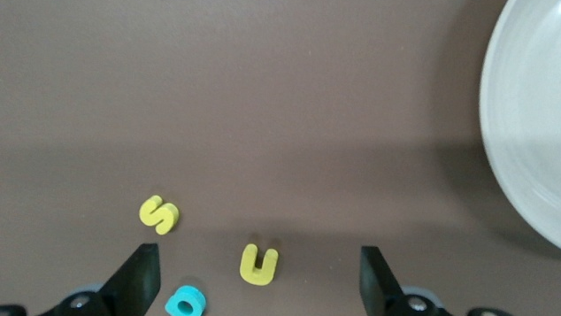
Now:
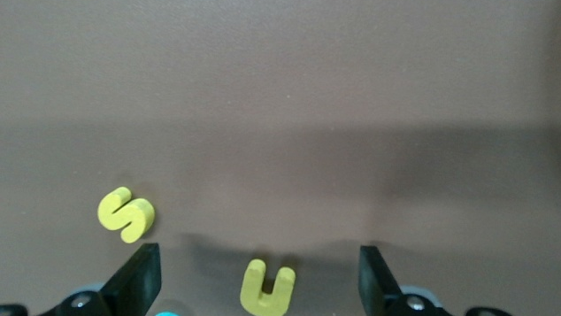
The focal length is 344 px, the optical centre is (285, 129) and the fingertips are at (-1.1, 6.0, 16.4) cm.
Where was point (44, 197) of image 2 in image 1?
[99, 204]
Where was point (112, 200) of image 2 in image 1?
[150, 204]
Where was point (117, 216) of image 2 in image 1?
[153, 216]
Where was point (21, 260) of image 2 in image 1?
[80, 251]
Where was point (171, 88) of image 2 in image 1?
[190, 126]
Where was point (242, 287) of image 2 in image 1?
[241, 263]
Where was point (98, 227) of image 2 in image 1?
[139, 224]
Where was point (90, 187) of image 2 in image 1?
[132, 195]
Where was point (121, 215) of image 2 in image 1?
[156, 215]
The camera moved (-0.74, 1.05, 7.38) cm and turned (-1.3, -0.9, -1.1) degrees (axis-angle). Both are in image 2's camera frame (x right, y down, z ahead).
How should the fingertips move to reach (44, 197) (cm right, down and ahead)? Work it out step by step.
Same point in image 1: (99, 204)
Lens distortion: small
Corrected for the turn = (99, 204) rotated by (1.3, 0.9, 1.1) degrees = (105, 192)
Disparity in x = 105 − 44 = 61 px
Pixels from centre = 105 − 285 = -180 px
Depth = (focal length × move right − pixels from centre × move ahead) / disparity = (344 × (-0.74) − (-180) × 7.38) / 61 = (-254.56 − (-1328.4)) / 61 = 1073.84 / 61 = 17.6 cm
Right of the camera ≈ -12.5 cm
Down from the camera ≈ 3.6 cm
Offset = (right, down, depth) − fingertips = (-12.5, 3.6, 17.6) − (-1.1, 6.0, 16.4) = (-11.4, -2.4, 1.2) cm
Would closing now pinch that exact spot? no
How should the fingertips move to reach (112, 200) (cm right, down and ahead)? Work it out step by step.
Same point in image 1: (150, 204)
Lens distortion: small
Corrected for the turn = (150, 204) rotated by (1.3, 0.9, 1.1) degrees = (155, 193)
Disparity in x = 155 − 112 = 43 px
Pixels from centre = 155 − 285 = -130 px
Depth = (focal length × move right − pixels from centre × move ahead) / disparity = (344 × (-0.74) − (-130) × 7.38) / 43 = (-254.56 − (-959.4)) / 43 = 704.84 / 43 = 16.4 cm
Right of the camera = (x − centre x) × depth / focal length = (112 − 285) × 16.4 / 344 = -8.2 cm
Down from the camera = (y − centre y) × depth / focal length = (200 − 129) × 16.4 / 344 = 3.4 cm
Offset = (right, down, depth) − fingertips = (-8.2, 3.4, 16.4) − (-1.1, 6.0, 16.4) = (-7.1, -2.6, 0.0) cm
Would closing now pinch that exact spot? no
